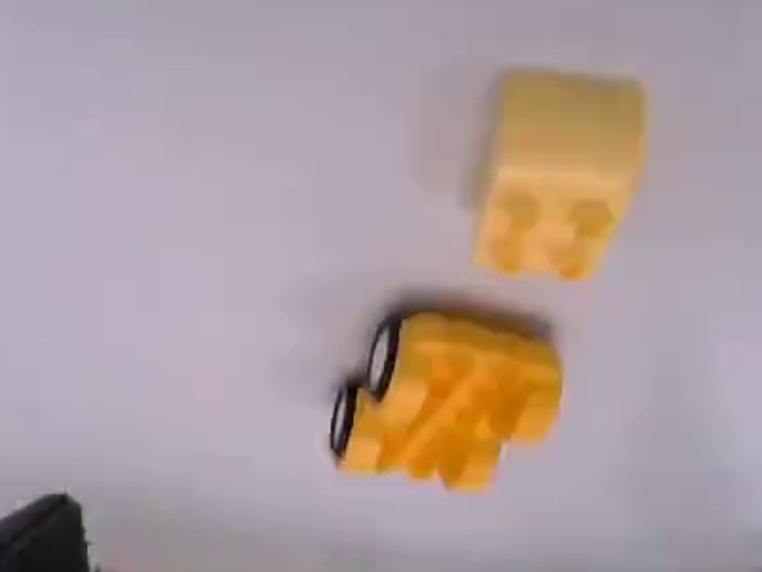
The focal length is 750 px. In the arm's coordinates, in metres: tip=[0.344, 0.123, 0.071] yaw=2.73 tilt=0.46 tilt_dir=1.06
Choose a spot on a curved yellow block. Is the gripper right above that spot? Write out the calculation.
Curved yellow block: at (565, 145)
Where the gripper would land: (464, 21)
Offset right in the picture ≈ 0.023 m
Offset up in the picture ≈ -0.022 m
Picture right, in the arm's axes = (cos(yaw), sin(yaw)) = (cos(2.73), sin(2.73)) = (-0.916, 0.400)
Picture up, in the arm's axes = (-sin(yaw), cos(yaw)) = (-0.400, -0.916)
Move = offset right × picture right + offset up × picture up = 0.023 × (-0.916, 0.400) + (-0.022) × (-0.400, -0.916) = (-0.012, 0.029) m
Goal = tip + move = (0.344, 0.123) + (-0.012, 0.029) = (0.332, 0.152) m
Length of the move = √((-0.012)² + 0.029²) = 0.031 m
Lined up (within 0.02 m)? 0.031 ≥ 0.02, so no
